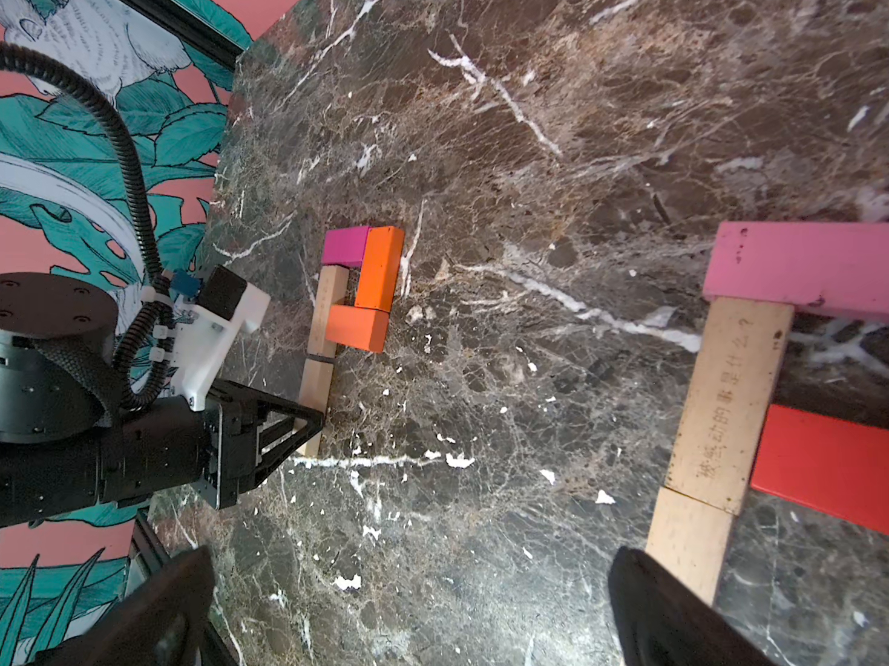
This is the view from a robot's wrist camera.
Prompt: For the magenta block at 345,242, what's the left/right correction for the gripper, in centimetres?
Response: 5.5 cm left

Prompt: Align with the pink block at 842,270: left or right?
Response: right

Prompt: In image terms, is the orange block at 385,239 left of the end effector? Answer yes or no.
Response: yes

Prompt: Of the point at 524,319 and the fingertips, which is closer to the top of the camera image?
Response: the point at 524,319

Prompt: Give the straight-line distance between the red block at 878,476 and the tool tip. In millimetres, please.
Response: 151 mm

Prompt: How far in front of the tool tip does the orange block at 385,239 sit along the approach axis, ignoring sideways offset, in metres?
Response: 0.248 m

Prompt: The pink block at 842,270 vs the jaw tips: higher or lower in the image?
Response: higher

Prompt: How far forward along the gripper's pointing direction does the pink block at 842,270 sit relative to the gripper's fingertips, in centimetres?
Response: 7.4 cm

